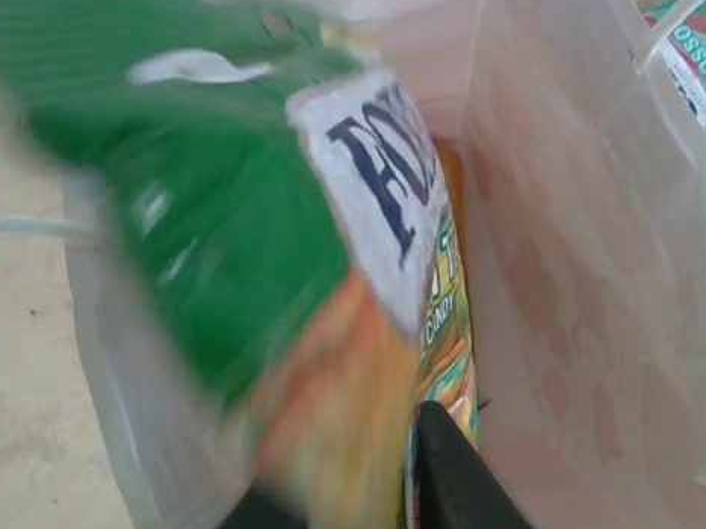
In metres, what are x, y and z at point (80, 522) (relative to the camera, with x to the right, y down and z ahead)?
(-0.179, 0.169, 0.400)

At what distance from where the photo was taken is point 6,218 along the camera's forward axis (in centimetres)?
42.7

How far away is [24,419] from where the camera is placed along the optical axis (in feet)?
1.35

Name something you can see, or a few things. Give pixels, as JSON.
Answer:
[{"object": "white paper bag", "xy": [599, 368]}]

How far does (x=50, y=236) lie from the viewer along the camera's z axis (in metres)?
0.42

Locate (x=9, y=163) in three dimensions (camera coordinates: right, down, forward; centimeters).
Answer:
(-25.2, -7.4, 43.1)

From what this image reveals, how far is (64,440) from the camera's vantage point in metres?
0.41

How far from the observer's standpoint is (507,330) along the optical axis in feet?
1.25

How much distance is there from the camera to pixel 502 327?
0.38m

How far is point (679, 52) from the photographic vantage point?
1.163ft

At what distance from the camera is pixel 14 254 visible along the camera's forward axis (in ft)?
1.39

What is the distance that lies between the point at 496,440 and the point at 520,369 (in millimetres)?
46
